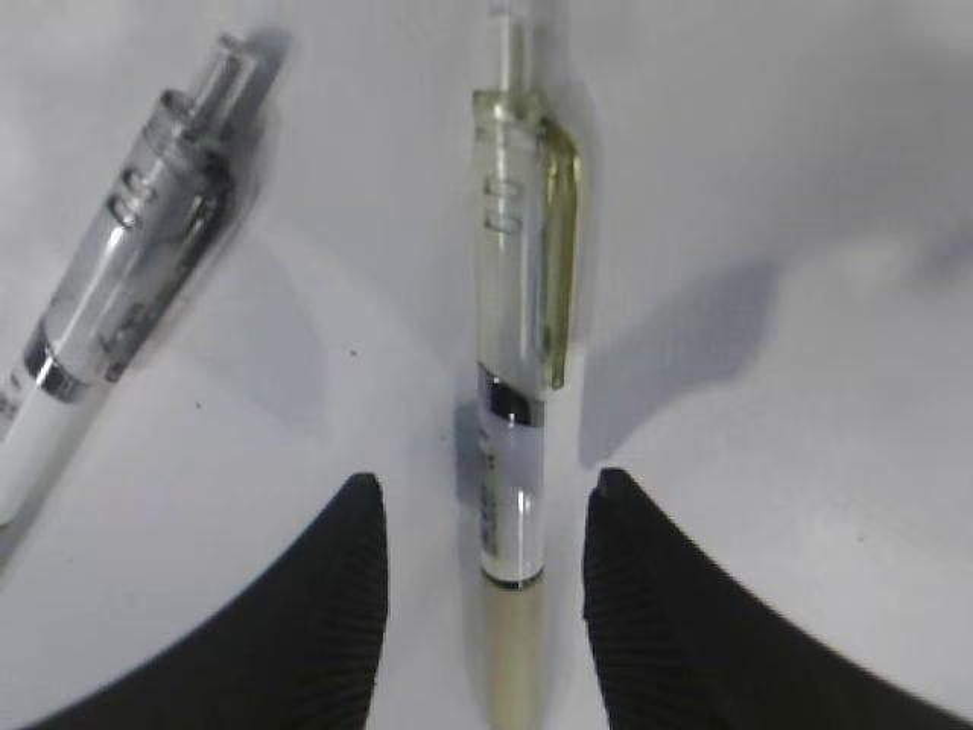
* **tool-frame planar end effector move to the yellowish clip at column 561, row 259 (millimetres; use signs: + is right and up):** 13, 36
* **the yellowish clip at column 561, row 259 forward distance from tips along the tool axis (millimetres):** 12
